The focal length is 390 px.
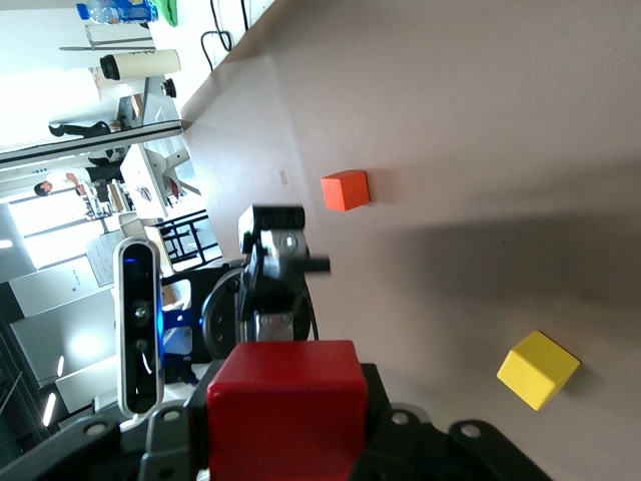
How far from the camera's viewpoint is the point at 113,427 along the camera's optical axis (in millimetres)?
109

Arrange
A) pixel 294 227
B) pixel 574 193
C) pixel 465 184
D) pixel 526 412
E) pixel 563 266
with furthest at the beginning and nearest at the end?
pixel 526 412, pixel 465 184, pixel 563 266, pixel 574 193, pixel 294 227

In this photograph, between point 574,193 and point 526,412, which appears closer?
point 574,193

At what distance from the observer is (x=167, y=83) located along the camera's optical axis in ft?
4.169

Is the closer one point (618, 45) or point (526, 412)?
point (618, 45)

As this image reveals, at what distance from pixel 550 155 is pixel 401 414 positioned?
312 mm

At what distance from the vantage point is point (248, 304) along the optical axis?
25.9cm

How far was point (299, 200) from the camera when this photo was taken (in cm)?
75.6

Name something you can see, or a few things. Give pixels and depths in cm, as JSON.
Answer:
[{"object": "yellow cube", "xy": [539, 368], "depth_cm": 37.0}, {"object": "orange cube", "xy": [346, 189], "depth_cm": 54.6}]

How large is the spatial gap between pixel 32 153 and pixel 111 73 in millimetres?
372

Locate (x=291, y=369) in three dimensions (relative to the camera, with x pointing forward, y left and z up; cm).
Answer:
(13.5, 1.1, -4.4)

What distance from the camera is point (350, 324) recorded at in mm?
750

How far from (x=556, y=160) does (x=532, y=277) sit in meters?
0.121

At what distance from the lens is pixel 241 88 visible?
2.679 ft

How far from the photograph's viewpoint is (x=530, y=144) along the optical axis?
35.0 centimetres

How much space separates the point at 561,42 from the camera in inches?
11.99

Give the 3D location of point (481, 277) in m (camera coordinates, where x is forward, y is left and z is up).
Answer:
(0.446, -0.183, -0.040)

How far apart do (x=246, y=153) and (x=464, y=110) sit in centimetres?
60.5
